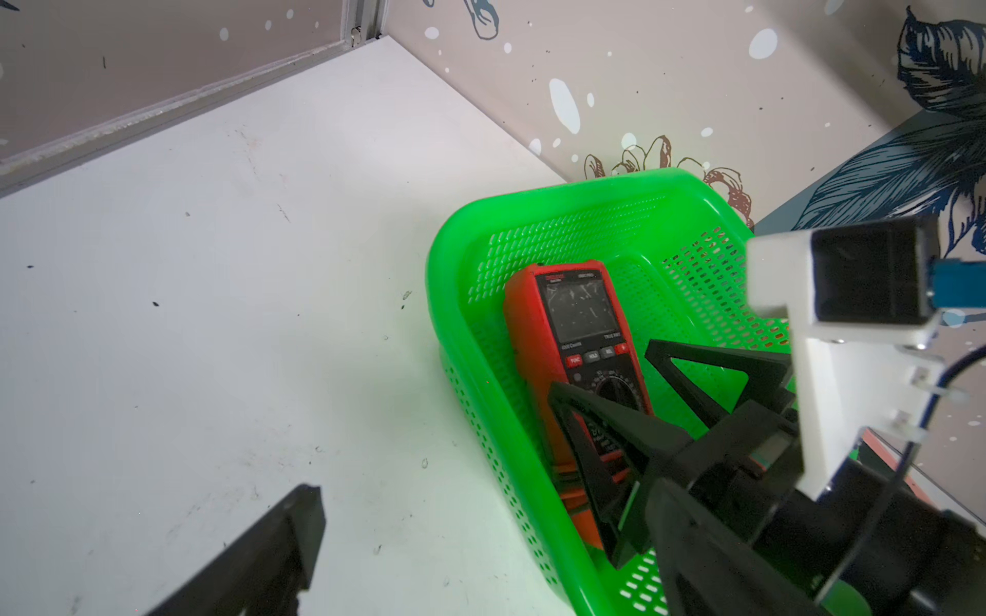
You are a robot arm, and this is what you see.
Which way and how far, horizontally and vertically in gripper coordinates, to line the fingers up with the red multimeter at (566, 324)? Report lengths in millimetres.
right: 56 millimetres, then down: 35 millimetres
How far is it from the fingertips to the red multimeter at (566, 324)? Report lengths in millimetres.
160 millimetres
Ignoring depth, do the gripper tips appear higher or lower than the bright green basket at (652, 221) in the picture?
lower
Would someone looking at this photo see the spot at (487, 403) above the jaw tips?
yes
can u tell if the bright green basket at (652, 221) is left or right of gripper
right
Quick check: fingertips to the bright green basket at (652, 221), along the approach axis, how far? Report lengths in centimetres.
30.7 centimetres
